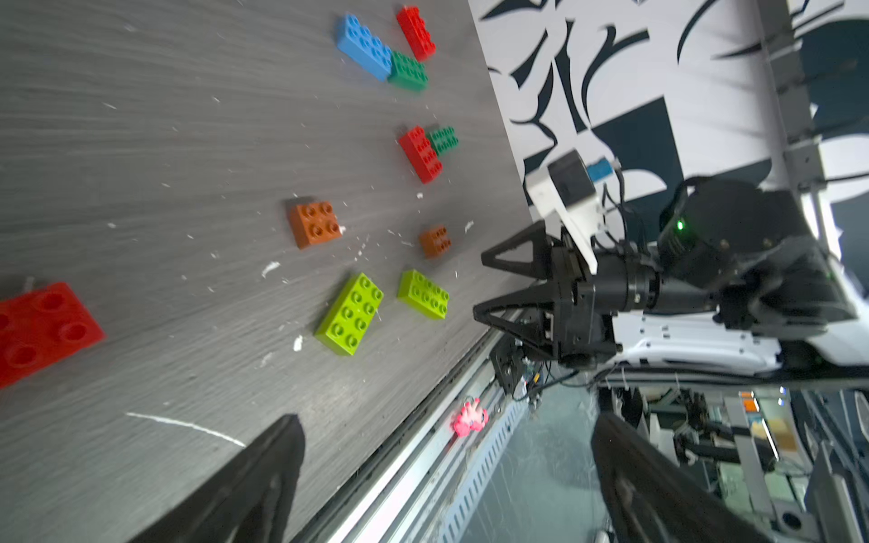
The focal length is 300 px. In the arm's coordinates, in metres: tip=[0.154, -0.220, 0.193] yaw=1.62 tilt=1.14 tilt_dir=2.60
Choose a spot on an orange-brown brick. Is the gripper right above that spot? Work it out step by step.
Orange-brown brick: at (312, 217)
Where the gripper would land: (233, 412)
Gap right in the picture ≈ 0.020 m
Gap up in the picture ≈ 0.138 m
Picture right, in the arm's axes = (cos(yaw), sin(yaw)) = (cos(1.62), sin(1.62)) = (-0.049, 0.999)
Picture up, in the arm's axes = (-sin(yaw), cos(yaw)) = (-0.999, -0.049)
Move = gap right * picture right + gap up * picture up = 0.020 * (-0.049, 0.999) + 0.138 * (-0.999, -0.049) = (-0.139, 0.013) m
New position = tip + move = (0.154, -0.220) + (-0.139, 0.013) = (0.015, -0.207) m
Length of the move = sqrt((-0.139)^2 + 0.013^2) = 0.140 m
Lined up (within 0.02 m)? 0.140 >= 0.02, so no
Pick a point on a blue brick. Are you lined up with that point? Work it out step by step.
Blue brick: at (360, 46)
Where the gripper would land: (233, 412)
Gap right in the picture ≈ 0.038 m
Gap up in the picture ≈ 0.351 m
Picture right, in the arm's axes = (cos(yaw), sin(yaw)) = (cos(1.62), sin(1.62)) = (-0.049, 0.999)
Picture up, in the arm's axes = (-sin(yaw), cos(yaw)) = (-0.999, -0.049)
Move = gap right * picture right + gap up * picture up = 0.038 * (-0.049, 0.999) + 0.351 * (-0.999, -0.049) = (-0.353, 0.021) m
New position = tip + move = (0.154, -0.220) + (-0.353, 0.021) = (-0.199, -0.199) m
Length of the move = sqrt((-0.353)^2 + 0.021^2) = 0.354 m
Lined up (within 0.02 m)? 0.354 >= 0.02, so no
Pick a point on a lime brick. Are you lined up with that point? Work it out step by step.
Lime brick: at (345, 325)
Where the gripper would land: (233, 412)
Gap right in the picture ≈ 0.065 m
Gap up in the picture ≈ 0.062 m
Picture right, in the arm's axes = (cos(yaw), sin(yaw)) = (cos(1.62), sin(1.62)) = (-0.049, 0.999)
Picture up, in the arm's axes = (-sin(yaw), cos(yaw)) = (-0.999, -0.049)
Move = gap right * picture right + gap up * picture up = 0.065 * (-0.049, 0.999) + 0.062 * (-0.999, -0.049) = (-0.065, 0.062) m
New position = tip + move = (0.154, -0.220) + (-0.065, 0.062) = (0.089, -0.158) m
Length of the move = sqrt((-0.065)^2 + 0.062^2) = 0.090 m
Lined up (within 0.02 m)? 0.090 >= 0.02, so no
